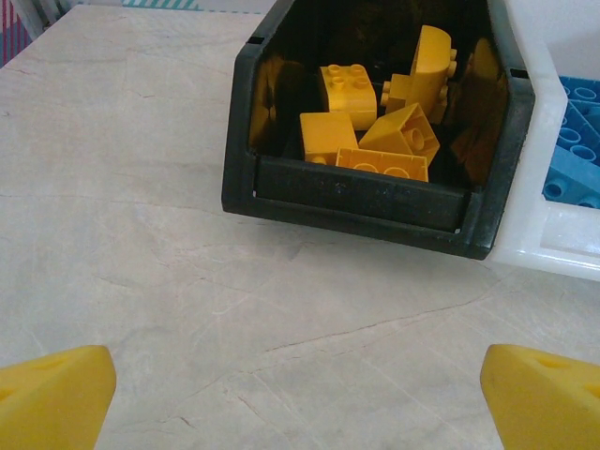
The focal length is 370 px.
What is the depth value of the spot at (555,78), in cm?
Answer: 14.6cm
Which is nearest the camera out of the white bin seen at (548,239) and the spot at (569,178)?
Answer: the white bin seen at (548,239)
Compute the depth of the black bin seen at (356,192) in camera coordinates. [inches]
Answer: 6.4in
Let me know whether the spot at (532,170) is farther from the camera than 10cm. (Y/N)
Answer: Y
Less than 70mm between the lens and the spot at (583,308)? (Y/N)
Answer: N
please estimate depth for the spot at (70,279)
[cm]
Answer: 17.6cm
